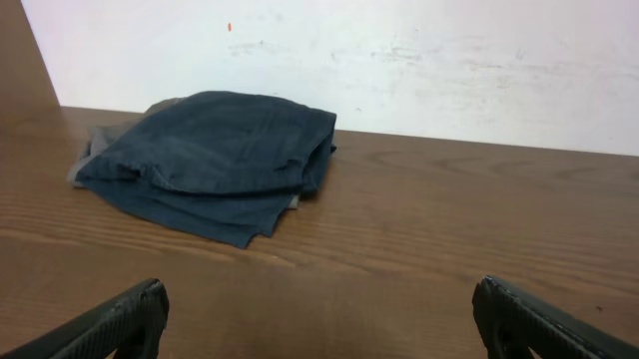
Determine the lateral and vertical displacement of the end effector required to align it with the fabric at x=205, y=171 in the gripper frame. 137 millimeters to the left, 86 millimeters down.
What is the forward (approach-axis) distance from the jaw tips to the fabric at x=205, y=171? 276 millimeters.
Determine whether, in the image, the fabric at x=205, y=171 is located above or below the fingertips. Above.
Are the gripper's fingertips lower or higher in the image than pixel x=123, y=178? Lower.
